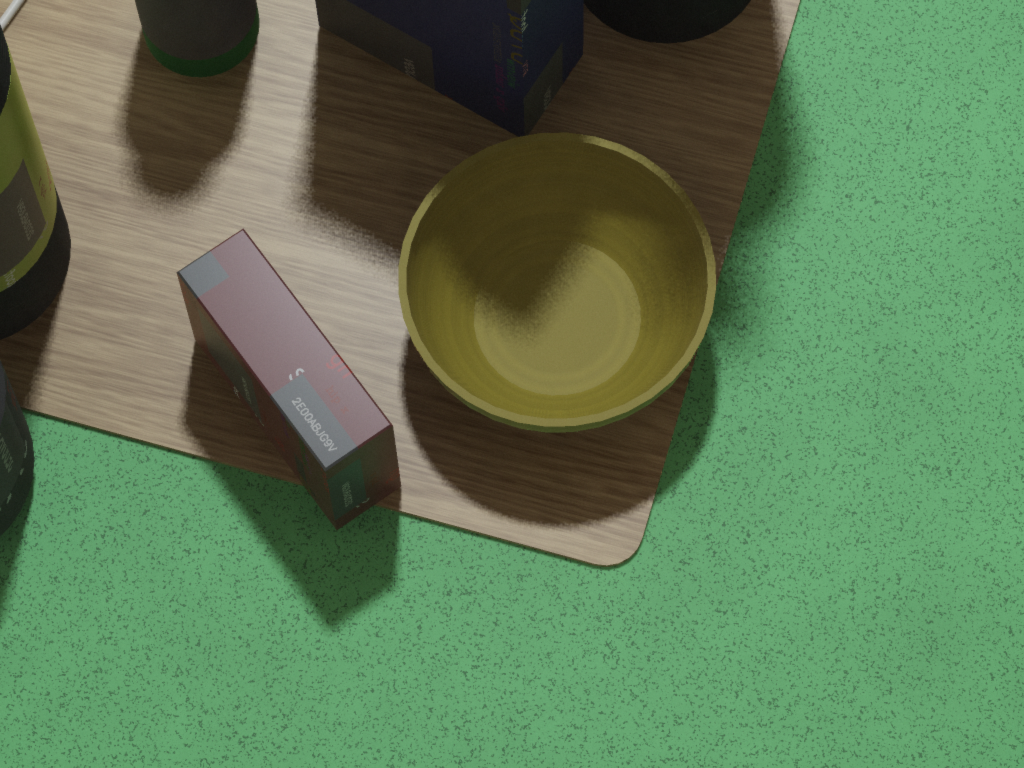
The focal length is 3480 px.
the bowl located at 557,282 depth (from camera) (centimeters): 129
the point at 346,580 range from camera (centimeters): 126
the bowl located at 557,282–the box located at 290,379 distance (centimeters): 13
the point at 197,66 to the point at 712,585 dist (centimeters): 28
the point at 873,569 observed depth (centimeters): 126
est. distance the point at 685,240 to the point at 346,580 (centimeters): 17
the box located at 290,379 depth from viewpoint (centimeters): 121
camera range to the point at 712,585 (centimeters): 125
